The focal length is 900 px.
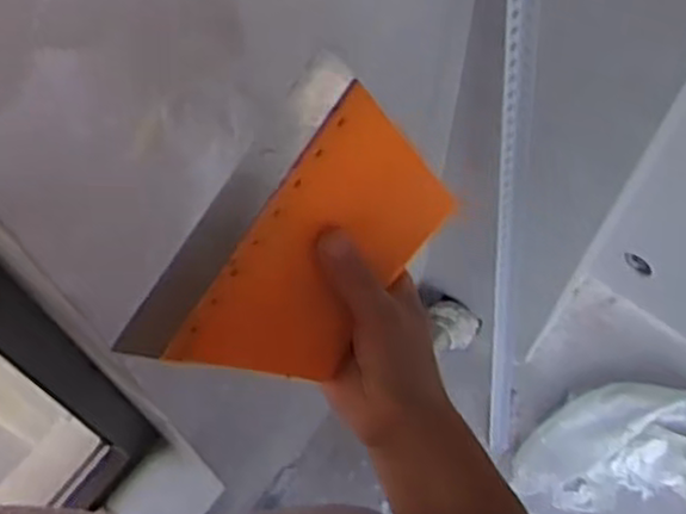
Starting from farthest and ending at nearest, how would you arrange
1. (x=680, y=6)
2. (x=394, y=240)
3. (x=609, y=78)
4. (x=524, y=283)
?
(x=524, y=283), (x=609, y=78), (x=680, y=6), (x=394, y=240)

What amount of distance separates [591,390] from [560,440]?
13.4 cm

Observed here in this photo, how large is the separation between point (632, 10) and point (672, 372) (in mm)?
1058

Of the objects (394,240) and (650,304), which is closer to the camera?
(394,240)

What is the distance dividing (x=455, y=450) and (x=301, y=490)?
1.038 meters

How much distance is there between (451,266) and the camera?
146.2cm

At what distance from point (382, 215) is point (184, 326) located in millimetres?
114

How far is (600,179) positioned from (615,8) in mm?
242

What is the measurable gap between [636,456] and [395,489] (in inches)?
42.65

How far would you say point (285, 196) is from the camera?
435 millimetres

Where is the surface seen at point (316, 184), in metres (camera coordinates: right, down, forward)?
(-0.013, -0.035, 0.438)

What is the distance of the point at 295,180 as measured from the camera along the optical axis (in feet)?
1.419

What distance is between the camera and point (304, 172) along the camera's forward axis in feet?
1.420

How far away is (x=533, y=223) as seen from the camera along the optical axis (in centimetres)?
102.8

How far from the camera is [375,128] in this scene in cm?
43.6

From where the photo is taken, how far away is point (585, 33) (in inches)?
32.54

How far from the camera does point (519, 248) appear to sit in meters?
1.059

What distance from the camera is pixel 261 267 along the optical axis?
1.464 ft

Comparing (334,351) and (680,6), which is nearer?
(334,351)

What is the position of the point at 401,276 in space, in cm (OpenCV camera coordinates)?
(3.1, 1.0, 48.2)

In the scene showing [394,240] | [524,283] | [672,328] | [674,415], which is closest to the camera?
[394,240]

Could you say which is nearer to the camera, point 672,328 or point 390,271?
point 390,271

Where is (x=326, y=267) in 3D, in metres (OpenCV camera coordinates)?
(-0.008, 0.005, 0.458)
